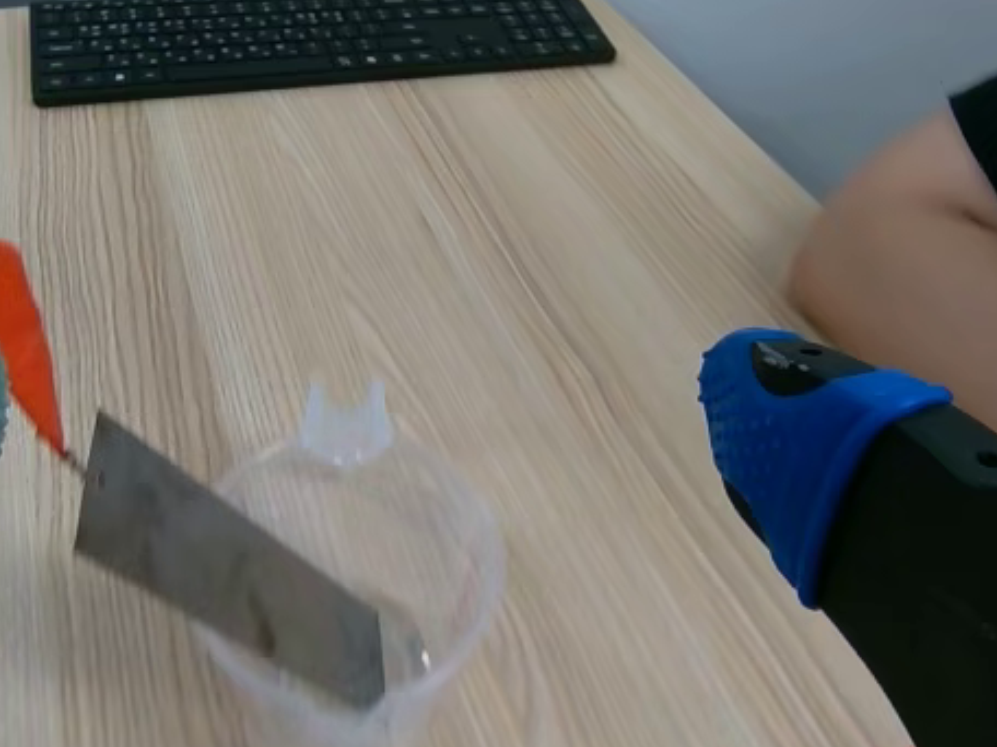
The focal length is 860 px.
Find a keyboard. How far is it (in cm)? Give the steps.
Position in the image: (322, 36)
Edge pixels: (31, 56), (591, 14)
Apparent size = sqrt((591 - 31)**2 + (56 - 14)**2) = 562 px
Real size ~ 41.5 cm
Depth = focal length * real size / apparent size = 860 * 41.5 / 562 = 63.5 cm
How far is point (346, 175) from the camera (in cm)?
52.8
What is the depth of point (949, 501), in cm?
7.3
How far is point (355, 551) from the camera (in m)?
0.35
